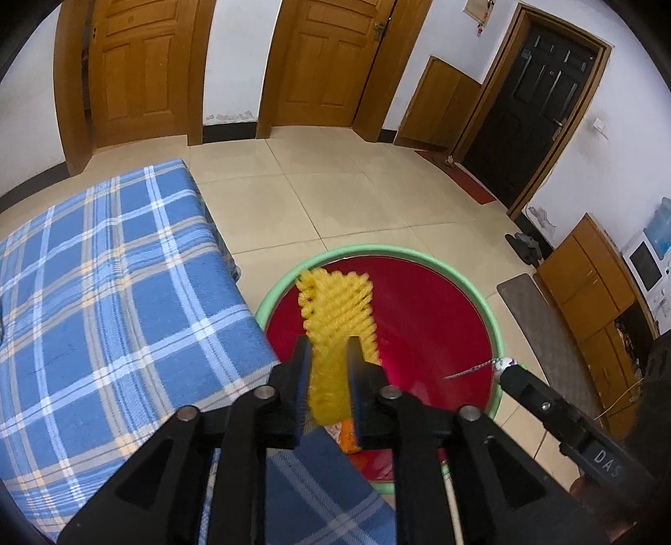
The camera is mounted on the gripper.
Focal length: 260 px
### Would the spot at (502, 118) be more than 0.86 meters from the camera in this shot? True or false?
True

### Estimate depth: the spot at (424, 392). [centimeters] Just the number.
32.8

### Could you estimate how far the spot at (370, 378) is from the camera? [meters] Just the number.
0.086

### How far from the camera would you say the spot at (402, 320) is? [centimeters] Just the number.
33.8

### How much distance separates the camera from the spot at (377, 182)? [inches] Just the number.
56.6

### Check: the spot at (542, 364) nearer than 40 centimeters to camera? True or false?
False

